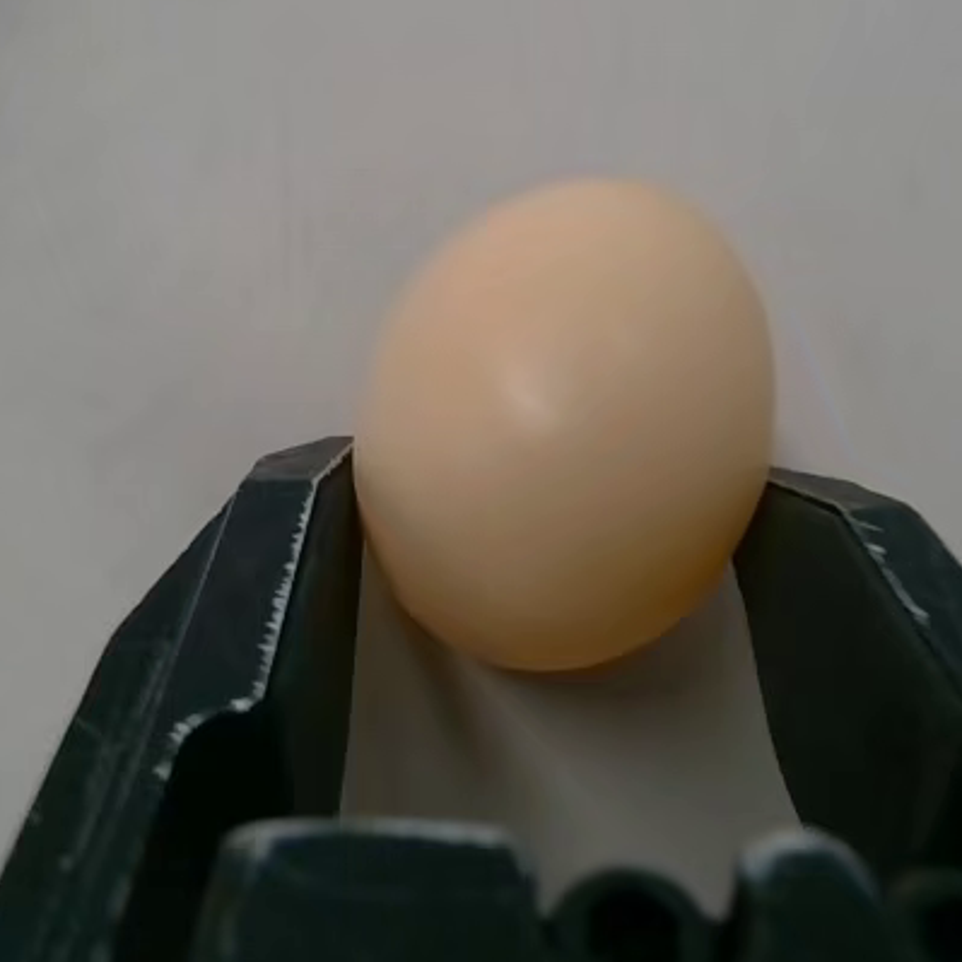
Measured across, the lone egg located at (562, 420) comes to 38 mm.
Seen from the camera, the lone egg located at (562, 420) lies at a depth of 78 mm.
